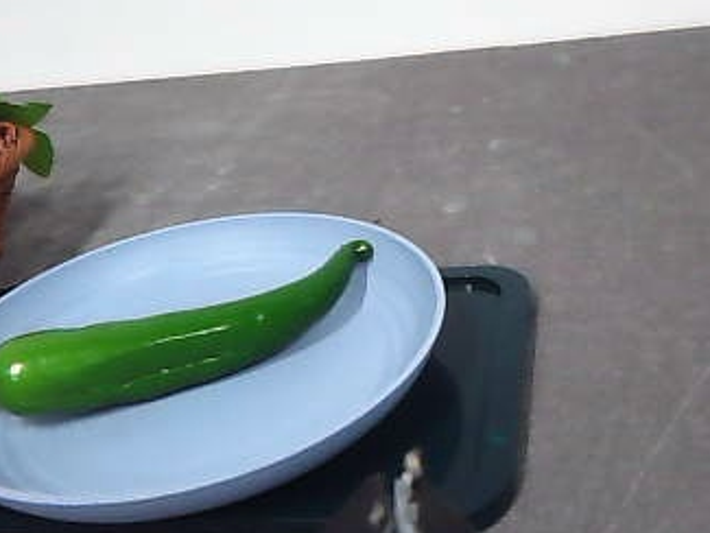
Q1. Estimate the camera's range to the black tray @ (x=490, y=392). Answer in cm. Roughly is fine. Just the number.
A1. 35

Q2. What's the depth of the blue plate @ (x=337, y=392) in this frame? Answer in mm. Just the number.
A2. 369

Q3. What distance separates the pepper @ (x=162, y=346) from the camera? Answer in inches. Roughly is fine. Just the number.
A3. 15

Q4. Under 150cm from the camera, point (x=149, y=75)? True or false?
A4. true

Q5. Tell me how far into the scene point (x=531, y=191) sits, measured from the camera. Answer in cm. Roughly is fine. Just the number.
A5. 51

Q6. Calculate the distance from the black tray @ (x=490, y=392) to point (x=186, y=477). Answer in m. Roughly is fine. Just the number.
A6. 0.11

